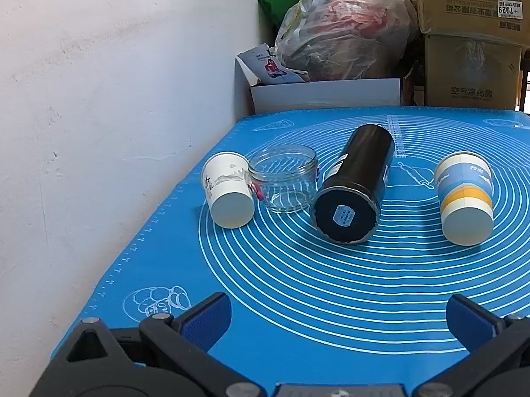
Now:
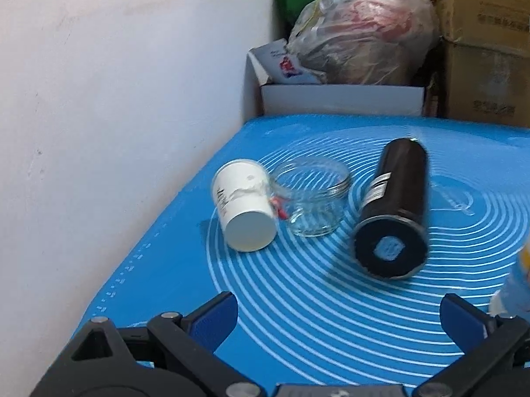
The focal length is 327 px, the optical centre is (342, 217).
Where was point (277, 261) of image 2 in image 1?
[255, 235]
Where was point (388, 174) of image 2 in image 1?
[346, 155]
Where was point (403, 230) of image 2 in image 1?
[353, 199]
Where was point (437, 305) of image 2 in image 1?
[388, 263]
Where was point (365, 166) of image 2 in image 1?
[337, 151]
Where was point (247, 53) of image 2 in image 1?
[235, 58]
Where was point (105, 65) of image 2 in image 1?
[106, 80]
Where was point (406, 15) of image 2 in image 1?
[382, 12]
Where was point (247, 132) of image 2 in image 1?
[238, 130]
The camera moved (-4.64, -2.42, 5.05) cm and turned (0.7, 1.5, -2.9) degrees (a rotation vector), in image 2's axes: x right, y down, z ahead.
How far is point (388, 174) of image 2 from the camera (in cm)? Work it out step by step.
Same point in image 1: (346, 155)
Lens distortion: small
With the camera's turn undone = (346, 155) rotated by (-0.7, -1.5, 2.9) degrees = (340, 159)
Parallax in x = 340 - 388 = -48 px
Pixels from centre = 340 - 342 = -2 px
Depth = (focal length * move right - pixels from centre * move ahead) / parallax = (327 * (-4.64) - (-2) * 5.05) / (-48) = (-1517.28 - (-10.1)) / (-48) = -1507.18 / (-48) = 31.4 cm
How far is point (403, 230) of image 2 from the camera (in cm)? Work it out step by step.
Same point in image 1: (353, 199)
Lens distortion: small
With the camera's turn undone = (353, 199) rotated by (-0.7, -1.5, 2.9) degrees = (345, 203)
Parallax in x = 345 - 403 = -58 px
Pixels from centre = 345 - 342 = 3 px
Depth = (focal length * move right - pixels from centre * move ahead) / parallax = (327 * (-4.64) - 3 * 5.05) / (-58) = (-1517.28 - 15.15) / (-58) = -1532.43 / (-58) = 26.4 cm
